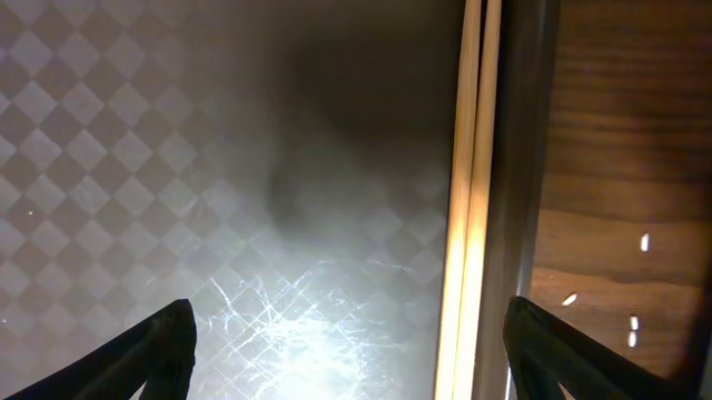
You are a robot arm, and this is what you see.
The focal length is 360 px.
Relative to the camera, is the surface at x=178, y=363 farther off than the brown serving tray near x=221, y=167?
No.
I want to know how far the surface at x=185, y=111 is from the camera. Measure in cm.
14.0 cm.
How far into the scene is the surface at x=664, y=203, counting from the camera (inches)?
5.7 in.
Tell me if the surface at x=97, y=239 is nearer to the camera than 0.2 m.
Yes.
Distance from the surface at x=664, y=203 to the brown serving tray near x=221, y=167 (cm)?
17.9 cm.
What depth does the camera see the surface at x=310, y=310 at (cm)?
15.2 cm.
